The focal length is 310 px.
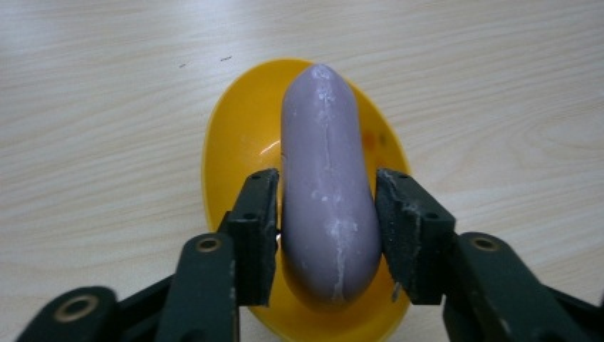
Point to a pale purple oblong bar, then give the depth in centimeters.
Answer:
(328, 185), 8.6 centimeters

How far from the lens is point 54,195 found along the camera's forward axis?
16.9 cm

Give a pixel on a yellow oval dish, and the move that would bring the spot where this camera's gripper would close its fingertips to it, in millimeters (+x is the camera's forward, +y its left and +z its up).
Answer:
(232, 150), offset (36, 43, 18)

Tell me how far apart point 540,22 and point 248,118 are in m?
0.295

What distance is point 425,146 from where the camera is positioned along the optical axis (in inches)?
7.65

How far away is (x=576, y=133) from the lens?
20.4 centimetres

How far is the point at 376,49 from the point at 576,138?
0.495ft

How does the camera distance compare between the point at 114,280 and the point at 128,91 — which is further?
the point at 128,91

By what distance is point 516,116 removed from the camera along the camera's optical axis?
0.212 meters

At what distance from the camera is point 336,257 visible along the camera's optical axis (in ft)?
0.260

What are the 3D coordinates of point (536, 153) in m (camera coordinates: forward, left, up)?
(0.193, -0.147, 0.011)

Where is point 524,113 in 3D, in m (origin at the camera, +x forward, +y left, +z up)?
(0.213, -0.155, 0.040)

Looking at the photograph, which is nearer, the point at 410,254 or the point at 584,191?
the point at 410,254

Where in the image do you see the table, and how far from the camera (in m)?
(107, 107), 0.207 m

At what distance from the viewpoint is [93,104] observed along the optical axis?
8.18 inches

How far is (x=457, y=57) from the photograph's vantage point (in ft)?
0.811

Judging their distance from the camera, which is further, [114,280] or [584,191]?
[584,191]

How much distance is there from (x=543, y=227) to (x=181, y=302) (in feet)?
0.615

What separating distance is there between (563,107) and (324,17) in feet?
0.651

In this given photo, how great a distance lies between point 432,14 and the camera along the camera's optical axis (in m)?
0.283
